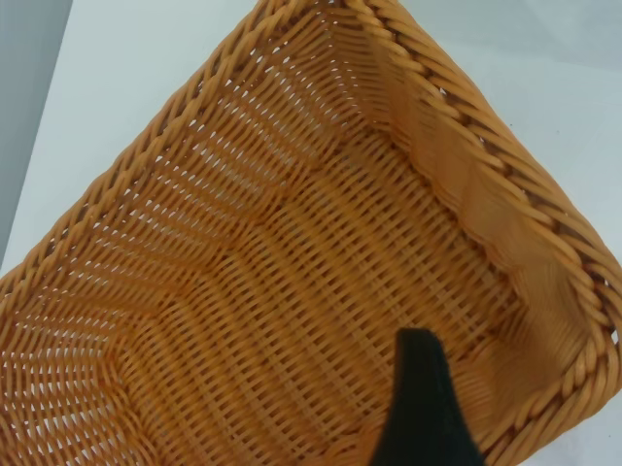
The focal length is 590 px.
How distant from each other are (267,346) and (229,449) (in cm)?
6.1

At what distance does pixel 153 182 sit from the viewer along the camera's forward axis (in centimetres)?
28.3

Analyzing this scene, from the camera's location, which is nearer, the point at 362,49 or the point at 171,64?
the point at 362,49

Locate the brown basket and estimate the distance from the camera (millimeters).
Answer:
(292, 272), 321 millimeters

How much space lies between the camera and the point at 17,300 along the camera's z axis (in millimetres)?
301

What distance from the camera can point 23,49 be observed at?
0.443 meters

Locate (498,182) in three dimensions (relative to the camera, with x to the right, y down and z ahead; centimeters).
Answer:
(6.0, -1.9, 19.8)

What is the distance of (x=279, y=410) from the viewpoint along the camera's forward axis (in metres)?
0.319

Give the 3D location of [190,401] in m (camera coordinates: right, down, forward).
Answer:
(-0.073, 0.092, 0.340)

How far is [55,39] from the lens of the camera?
0.440m

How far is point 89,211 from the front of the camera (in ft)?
0.943

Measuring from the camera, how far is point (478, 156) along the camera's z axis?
203mm

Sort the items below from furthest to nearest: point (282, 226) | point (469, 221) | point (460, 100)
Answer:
1. point (282, 226)
2. point (469, 221)
3. point (460, 100)

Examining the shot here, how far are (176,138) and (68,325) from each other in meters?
0.143

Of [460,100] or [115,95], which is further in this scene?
[115,95]

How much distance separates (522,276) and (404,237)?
6.6cm

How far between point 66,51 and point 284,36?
0.242 m

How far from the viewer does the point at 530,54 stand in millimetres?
285
